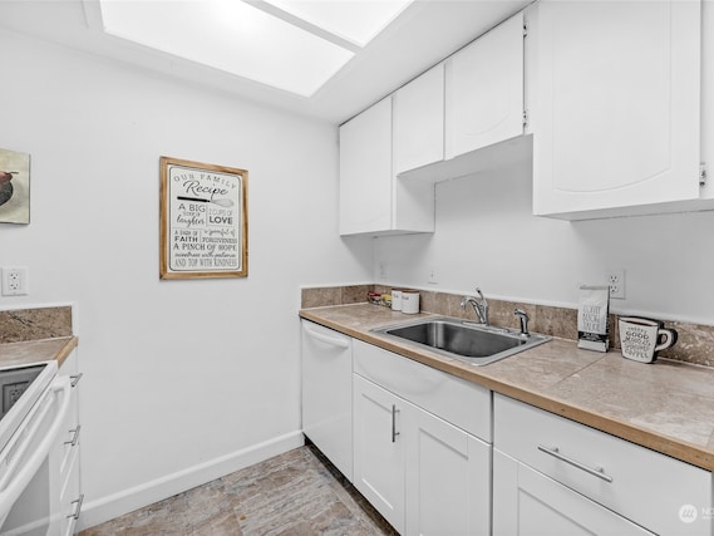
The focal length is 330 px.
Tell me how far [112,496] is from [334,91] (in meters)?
2.39

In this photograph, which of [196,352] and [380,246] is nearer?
[196,352]

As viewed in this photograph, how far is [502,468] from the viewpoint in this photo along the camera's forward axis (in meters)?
0.96

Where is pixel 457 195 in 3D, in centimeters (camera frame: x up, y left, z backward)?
(42, -59, -189)

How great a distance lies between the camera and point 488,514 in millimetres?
996

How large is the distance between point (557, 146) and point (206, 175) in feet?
5.64

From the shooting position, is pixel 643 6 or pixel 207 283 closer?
pixel 643 6

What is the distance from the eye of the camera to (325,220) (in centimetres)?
234

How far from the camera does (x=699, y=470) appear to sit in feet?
1.97

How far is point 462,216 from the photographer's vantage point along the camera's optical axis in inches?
73.6

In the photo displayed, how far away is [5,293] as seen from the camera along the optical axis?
1.44 metres

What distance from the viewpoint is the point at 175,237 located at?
180 cm

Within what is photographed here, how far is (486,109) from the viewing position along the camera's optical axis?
135cm

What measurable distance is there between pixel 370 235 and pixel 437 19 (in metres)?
1.38

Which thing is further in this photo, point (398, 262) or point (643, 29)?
point (398, 262)

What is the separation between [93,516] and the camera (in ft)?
5.27

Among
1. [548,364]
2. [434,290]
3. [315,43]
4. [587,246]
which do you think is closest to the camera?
[548,364]

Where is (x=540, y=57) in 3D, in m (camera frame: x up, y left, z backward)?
(0.75, -0.66, -1.15)

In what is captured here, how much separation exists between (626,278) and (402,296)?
1175 mm

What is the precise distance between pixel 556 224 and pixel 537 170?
391 millimetres

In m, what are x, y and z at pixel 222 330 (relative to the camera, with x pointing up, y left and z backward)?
(-0.37, 0.78, -1.95)

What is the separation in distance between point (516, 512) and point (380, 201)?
1.55 meters

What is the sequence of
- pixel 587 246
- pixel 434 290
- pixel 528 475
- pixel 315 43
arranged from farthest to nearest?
1. pixel 434 290
2. pixel 315 43
3. pixel 587 246
4. pixel 528 475
